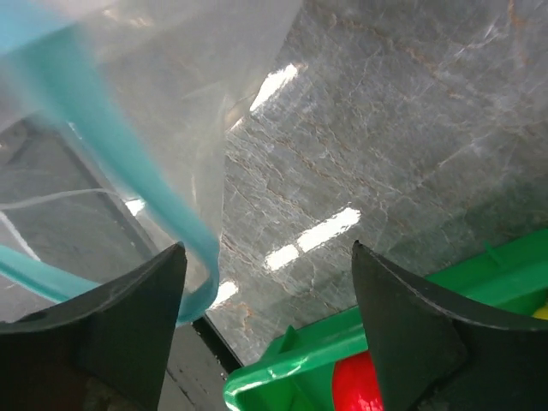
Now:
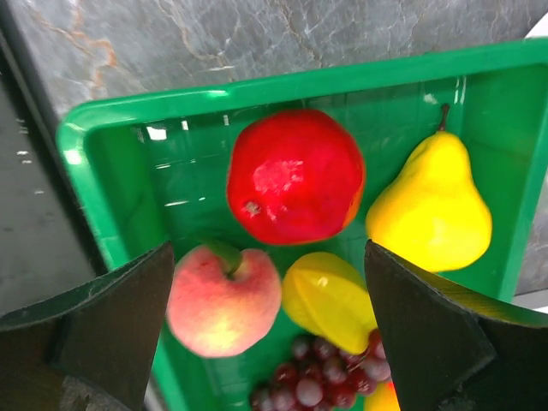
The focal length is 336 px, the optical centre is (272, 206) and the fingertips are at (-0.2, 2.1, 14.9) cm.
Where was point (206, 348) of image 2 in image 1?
out of view
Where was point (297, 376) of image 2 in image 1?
out of view
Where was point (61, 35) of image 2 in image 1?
[220, 307]
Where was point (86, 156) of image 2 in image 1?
[240, 406]
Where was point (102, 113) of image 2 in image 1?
[239, 384]
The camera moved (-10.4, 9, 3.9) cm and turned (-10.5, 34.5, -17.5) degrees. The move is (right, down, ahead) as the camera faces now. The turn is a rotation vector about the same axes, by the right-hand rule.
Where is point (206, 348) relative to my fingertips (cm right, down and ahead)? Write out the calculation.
Match in image 1: out of view, so can't triangulate
Estimated depth ≈ 19.3 cm
Right of the camera = (x - centre x) · depth / focal length = (206 - 272) · 19.3 / 336 = -3.8 cm
Down from the camera = (y - centre y) · depth / focal length = (348 - 206) · 19.3 / 336 = 8.2 cm
From the fingertips = (right, down, depth) - fingertips = (-3.8, 8.2, 19.3) - (-0.2, 2.1, 14.9) = (-3.6, 6.1, 4.4) cm
Between the fingers? no
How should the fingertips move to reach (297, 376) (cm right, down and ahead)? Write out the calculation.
Match in image 1: out of view, so can't triangulate
Estimated depth ≈ 26.4 cm
Right of the camera = (x - centre x) · depth / focal length = (297 - 272) · 26.4 / 336 = 2.0 cm
Down from the camera = (y - centre y) · depth / focal length = (376 - 206) · 26.4 / 336 = 13.4 cm
From the fingertips = (right, down, depth) - fingertips = (2.0, 13.4, 26.4) - (-0.2, 2.1, 14.9) = (2.2, 11.3, 11.5) cm
Between the fingers? no
